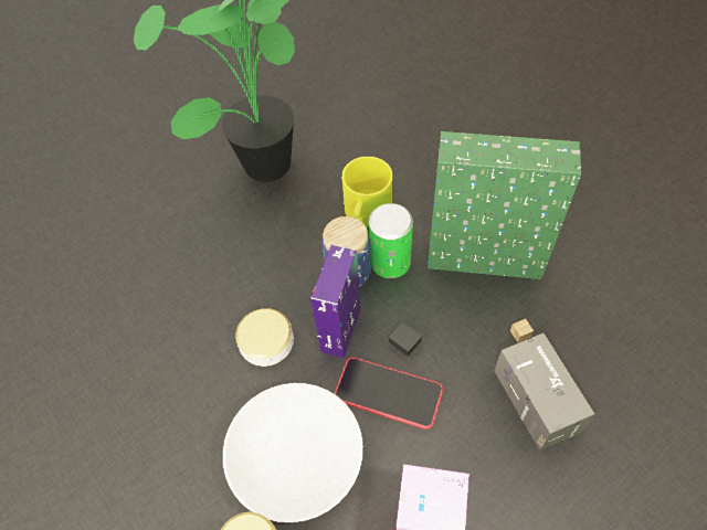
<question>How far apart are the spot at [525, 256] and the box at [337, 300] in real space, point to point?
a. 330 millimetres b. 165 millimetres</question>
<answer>a</answer>
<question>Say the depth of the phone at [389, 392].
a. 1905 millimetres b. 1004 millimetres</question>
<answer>b</answer>
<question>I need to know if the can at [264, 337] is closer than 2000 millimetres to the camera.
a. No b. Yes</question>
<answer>b</answer>
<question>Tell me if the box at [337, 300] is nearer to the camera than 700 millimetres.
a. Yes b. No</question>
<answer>b</answer>
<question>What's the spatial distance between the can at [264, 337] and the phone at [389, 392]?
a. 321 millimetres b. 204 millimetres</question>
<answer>b</answer>
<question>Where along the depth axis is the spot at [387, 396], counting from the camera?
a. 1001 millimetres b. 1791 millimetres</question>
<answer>a</answer>
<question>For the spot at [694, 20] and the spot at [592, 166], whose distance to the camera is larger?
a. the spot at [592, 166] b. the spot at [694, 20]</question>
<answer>b</answer>
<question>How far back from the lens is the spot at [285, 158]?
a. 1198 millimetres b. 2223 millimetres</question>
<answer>a</answer>
